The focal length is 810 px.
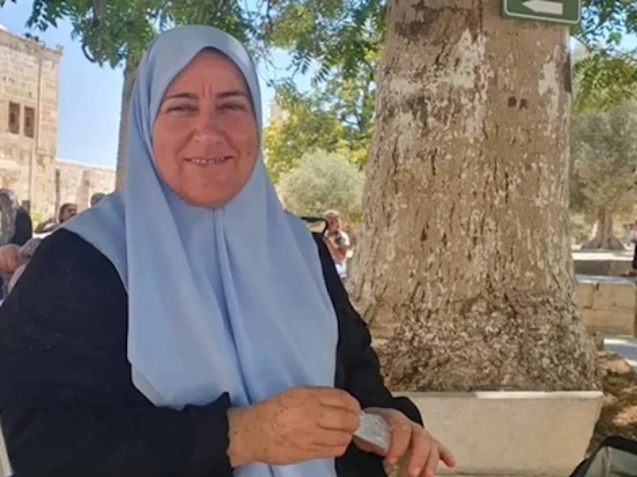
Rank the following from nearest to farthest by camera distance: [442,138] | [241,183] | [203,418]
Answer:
[203,418], [241,183], [442,138]

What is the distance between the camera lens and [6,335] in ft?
4.20

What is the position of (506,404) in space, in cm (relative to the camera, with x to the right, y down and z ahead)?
(64, 57, 274)

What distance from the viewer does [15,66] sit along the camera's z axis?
32.3m

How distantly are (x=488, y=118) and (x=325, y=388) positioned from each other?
2.26 metres

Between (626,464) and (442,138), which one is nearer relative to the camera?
(626,464)

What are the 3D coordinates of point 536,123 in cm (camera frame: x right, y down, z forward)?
(89, -47, 327)

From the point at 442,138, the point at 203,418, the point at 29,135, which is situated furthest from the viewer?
the point at 29,135

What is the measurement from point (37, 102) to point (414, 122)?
33.2 meters

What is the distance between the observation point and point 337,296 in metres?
1.65

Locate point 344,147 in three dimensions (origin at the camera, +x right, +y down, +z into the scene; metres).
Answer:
(0.86, -3.04, 27.02)

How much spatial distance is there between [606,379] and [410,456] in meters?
2.81

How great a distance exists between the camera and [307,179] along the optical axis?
87.7ft

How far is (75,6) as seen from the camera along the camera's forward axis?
4924 mm

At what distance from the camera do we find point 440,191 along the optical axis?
10.7 feet

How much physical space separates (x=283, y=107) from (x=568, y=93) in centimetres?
778

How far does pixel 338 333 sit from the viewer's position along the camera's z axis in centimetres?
160

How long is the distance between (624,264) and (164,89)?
1106cm

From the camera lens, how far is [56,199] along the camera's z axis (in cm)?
3406

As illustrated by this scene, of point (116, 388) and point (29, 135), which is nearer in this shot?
point (116, 388)

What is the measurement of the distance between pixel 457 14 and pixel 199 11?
2975 millimetres

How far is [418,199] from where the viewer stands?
3296 millimetres

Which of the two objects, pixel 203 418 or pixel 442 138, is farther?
pixel 442 138
